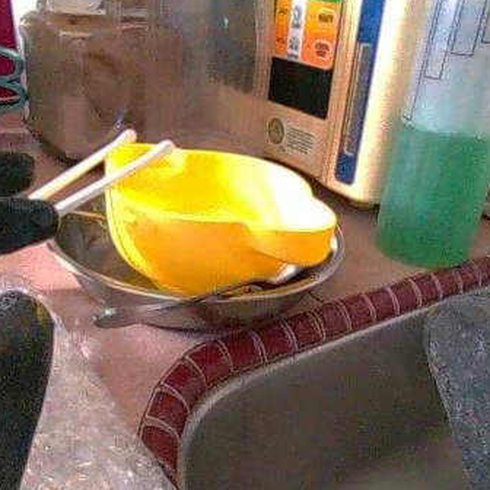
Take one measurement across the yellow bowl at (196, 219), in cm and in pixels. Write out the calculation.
True span ≈ 10.4 cm
Edge pixels: (113, 239), (311, 194)
Span in pixels = √((311 − 113)² + (239 − 194)²) = 203 px
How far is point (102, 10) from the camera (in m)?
0.427
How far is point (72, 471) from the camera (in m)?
0.182
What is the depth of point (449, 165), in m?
0.332
